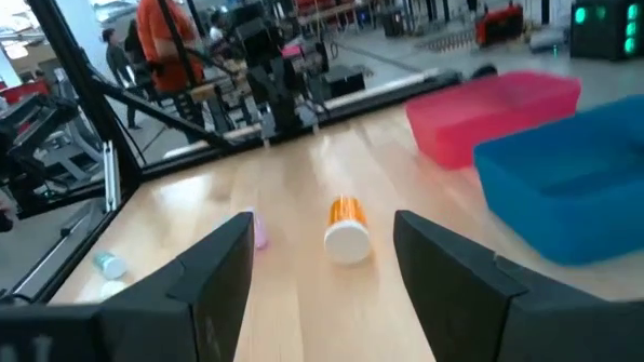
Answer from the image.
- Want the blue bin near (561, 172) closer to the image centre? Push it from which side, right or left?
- right
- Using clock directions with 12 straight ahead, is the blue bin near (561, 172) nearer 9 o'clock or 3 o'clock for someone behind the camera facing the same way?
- 3 o'clock
